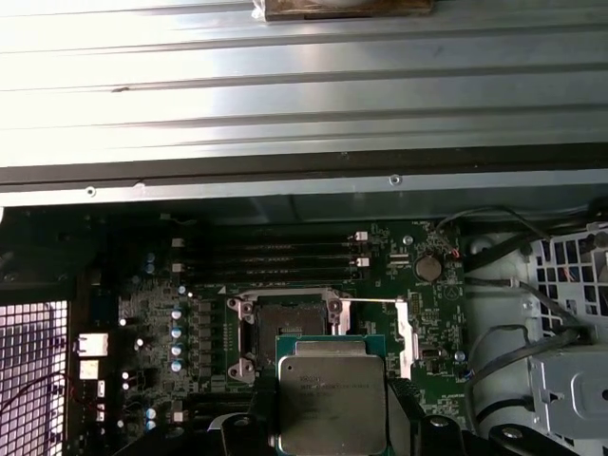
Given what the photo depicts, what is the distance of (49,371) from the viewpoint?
0.258 metres

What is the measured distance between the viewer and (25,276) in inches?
8.65

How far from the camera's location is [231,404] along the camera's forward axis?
0.298 metres

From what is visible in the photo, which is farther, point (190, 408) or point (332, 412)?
point (190, 408)

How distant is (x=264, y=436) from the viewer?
3.84 inches

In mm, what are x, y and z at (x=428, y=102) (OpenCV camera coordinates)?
(114, -119, 341)

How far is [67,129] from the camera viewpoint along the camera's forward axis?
0.351m

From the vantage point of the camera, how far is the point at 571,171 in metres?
0.164

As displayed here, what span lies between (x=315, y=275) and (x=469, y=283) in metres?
0.133

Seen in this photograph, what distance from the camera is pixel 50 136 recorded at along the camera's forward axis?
0.350 metres

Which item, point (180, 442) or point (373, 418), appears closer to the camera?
point (180, 442)

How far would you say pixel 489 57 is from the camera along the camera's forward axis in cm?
34.4

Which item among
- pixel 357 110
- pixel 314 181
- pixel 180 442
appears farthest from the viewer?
pixel 357 110

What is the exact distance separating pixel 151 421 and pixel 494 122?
388mm

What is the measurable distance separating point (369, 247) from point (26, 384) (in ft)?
0.845

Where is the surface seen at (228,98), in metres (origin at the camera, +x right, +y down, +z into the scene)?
(-0.070, -0.125, 0.348)

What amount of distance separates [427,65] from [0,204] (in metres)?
0.340

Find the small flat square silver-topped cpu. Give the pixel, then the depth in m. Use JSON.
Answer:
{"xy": [332, 404], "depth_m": 0.141}
